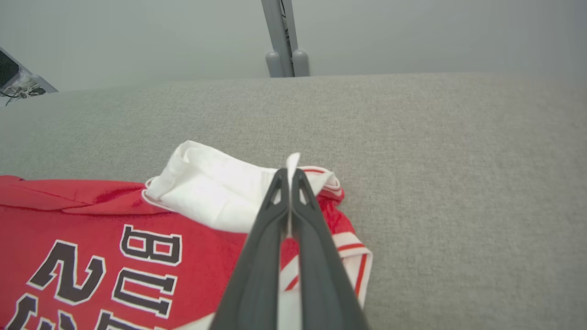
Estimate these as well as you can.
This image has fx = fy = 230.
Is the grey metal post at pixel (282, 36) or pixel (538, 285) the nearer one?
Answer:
Pixel (538, 285), it seems.
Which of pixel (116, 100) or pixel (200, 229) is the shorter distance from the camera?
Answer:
Pixel (200, 229).
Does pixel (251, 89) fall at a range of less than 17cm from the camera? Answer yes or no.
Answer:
no
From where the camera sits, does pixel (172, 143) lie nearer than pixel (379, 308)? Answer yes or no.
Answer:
no
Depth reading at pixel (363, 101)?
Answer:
Approximately 26.3cm.
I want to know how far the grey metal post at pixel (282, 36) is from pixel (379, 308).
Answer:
Straight line: 56.2cm.
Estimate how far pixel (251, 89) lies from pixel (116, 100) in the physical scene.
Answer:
23.6cm or so.
